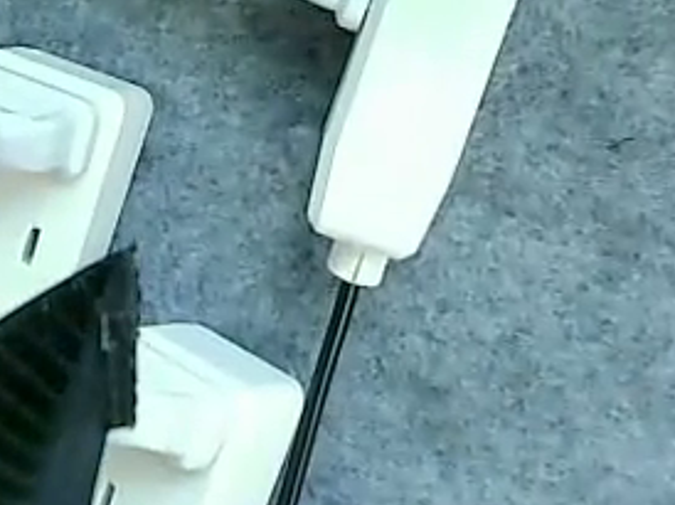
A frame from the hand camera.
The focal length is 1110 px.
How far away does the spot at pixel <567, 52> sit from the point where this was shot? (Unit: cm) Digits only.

19.3

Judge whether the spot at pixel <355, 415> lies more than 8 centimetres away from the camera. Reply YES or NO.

YES

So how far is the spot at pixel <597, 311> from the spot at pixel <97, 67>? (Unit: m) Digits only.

0.098

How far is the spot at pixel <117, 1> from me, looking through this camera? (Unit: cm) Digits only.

19.7

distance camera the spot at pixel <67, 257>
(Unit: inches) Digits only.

7.4

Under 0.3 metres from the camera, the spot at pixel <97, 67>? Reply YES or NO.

YES

